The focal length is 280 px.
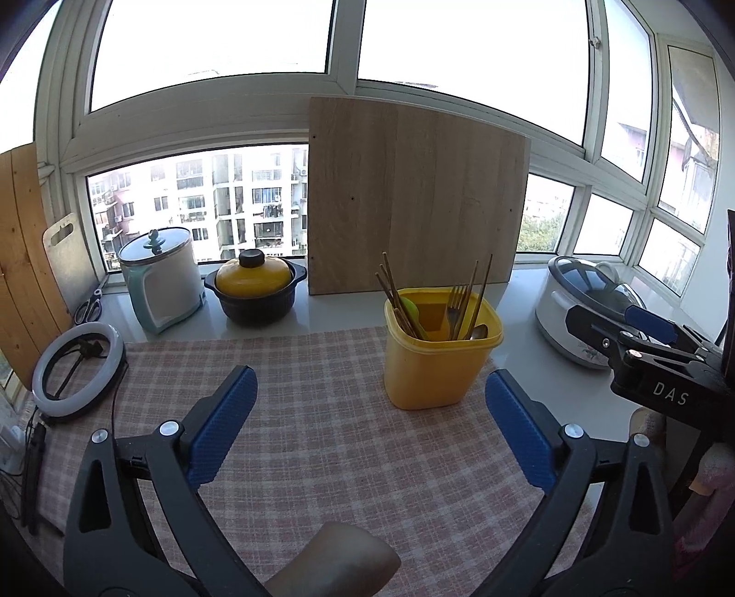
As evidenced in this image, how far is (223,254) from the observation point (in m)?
0.65

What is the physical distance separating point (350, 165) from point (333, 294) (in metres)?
0.28

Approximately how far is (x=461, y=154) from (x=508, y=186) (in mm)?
163

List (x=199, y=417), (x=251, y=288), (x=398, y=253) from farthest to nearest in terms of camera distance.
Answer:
1. (x=398, y=253)
2. (x=251, y=288)
3. (x=199, y=417)

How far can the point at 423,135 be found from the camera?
0.52 meters

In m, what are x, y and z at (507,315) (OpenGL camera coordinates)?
(0.325, -0.061, -0.604)

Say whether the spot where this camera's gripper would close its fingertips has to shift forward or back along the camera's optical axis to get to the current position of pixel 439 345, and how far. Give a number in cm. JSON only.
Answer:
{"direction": "forward", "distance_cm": 16.3}

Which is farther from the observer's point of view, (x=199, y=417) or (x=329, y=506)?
(x=329, y=506)

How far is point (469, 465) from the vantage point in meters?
0.30

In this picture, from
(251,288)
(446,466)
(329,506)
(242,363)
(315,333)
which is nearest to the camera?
(329,506)

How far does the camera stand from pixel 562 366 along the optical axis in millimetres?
459

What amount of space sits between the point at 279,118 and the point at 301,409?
0.52m

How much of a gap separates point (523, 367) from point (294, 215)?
606 millimetres

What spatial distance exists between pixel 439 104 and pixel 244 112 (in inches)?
17.39

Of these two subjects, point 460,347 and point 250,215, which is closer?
point 460,347

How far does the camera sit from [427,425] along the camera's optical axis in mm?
353

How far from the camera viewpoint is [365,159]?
1.687 ft

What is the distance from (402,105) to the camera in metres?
0.48

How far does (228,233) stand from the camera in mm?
630

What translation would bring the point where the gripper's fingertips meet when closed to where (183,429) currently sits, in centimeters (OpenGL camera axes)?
(-5.6, -0.8, 6.6)

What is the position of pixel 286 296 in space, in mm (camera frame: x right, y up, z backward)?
(-148, -13, -496)

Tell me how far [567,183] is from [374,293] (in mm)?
816

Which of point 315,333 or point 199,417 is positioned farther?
point 315,333

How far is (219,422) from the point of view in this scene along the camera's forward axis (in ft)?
0.25

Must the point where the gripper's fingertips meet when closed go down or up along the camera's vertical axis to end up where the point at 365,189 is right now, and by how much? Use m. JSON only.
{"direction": "up", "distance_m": 0.233}

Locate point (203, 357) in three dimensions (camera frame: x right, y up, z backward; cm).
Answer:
(-27.8, -11.4, -41.2)

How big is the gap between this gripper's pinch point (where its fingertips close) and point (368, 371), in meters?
0.32
